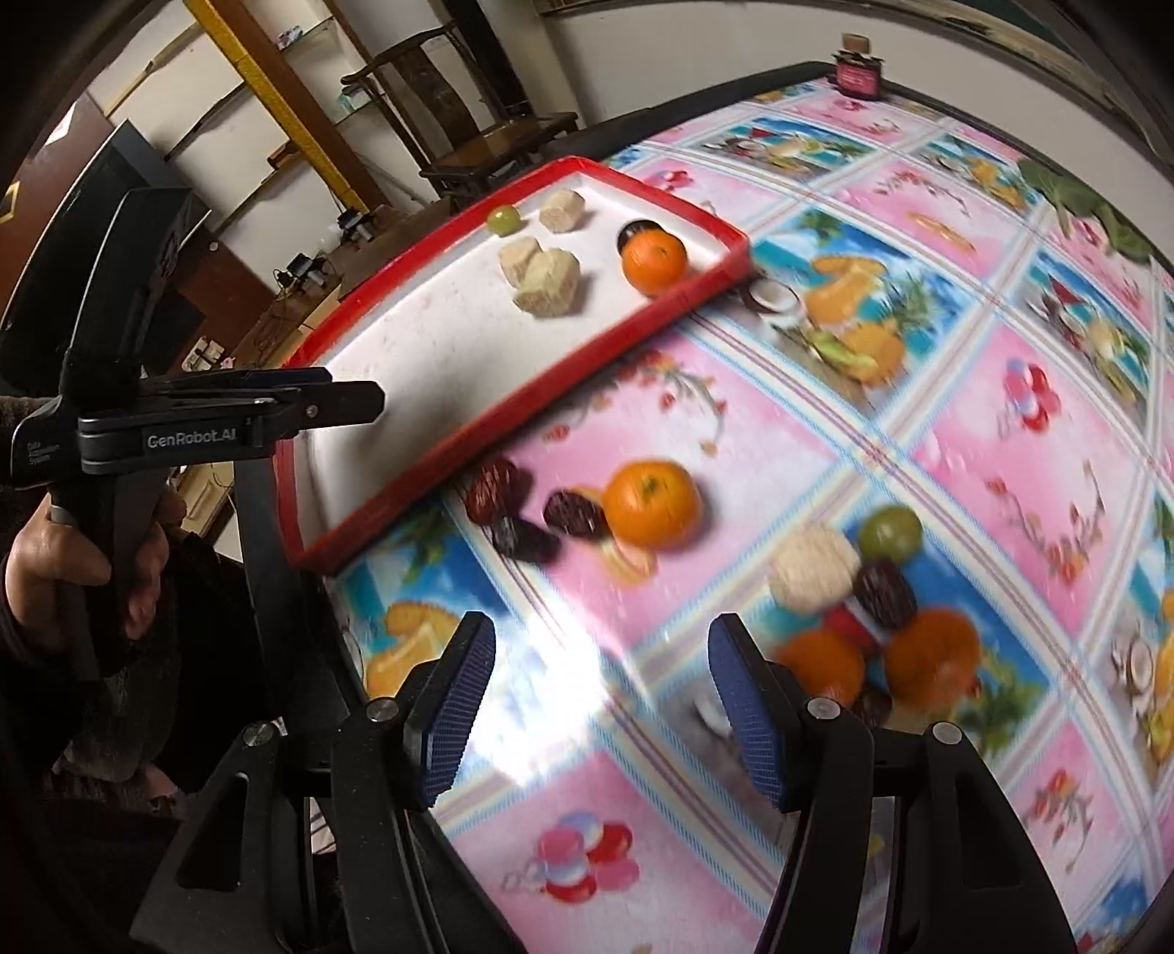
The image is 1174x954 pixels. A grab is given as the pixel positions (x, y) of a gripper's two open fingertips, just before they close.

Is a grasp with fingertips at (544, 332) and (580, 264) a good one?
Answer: Yes

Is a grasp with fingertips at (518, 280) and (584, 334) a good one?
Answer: No

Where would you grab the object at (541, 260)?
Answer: [[511, 338], [602, 265]]

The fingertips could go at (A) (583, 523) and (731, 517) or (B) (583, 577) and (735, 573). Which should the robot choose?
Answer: A

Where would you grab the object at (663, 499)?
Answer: [[608, 556], [697, 469]]

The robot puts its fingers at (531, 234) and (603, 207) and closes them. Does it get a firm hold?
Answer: Yes

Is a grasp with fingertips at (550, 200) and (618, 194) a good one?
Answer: No

